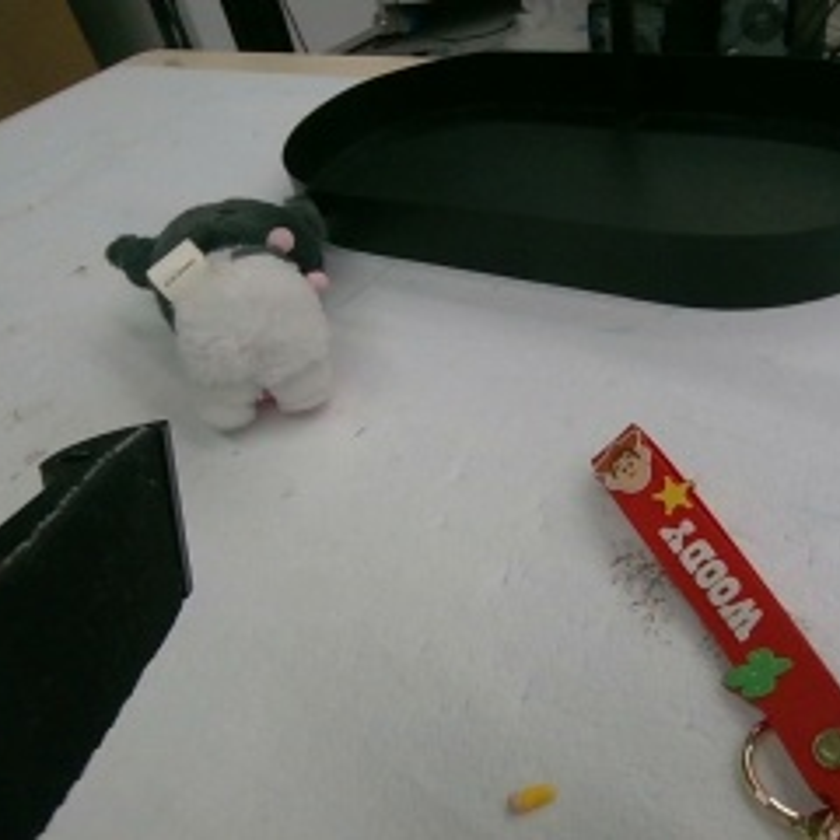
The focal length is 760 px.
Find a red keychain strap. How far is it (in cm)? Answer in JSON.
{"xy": [778, 673], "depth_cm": 16.3}
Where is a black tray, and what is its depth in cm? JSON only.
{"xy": [677, 180], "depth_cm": 33.8}
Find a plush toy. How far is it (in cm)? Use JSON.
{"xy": [243, 306], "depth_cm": 23.8}
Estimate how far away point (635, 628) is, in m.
0.188
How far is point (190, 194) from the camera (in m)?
0.428
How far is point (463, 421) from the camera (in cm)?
25.3
